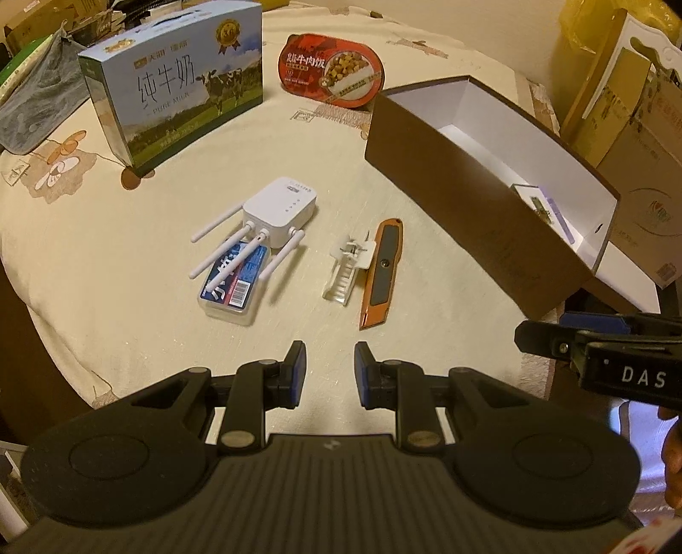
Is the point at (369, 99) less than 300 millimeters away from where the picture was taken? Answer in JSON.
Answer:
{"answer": false}
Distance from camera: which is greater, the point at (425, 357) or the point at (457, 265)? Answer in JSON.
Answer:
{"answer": "point at (457, 265)"}
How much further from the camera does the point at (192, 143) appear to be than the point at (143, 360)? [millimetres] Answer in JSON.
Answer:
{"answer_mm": 179}
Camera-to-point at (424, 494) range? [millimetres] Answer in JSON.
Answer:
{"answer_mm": 44}
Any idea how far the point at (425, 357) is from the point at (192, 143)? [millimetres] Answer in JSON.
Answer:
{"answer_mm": 468}
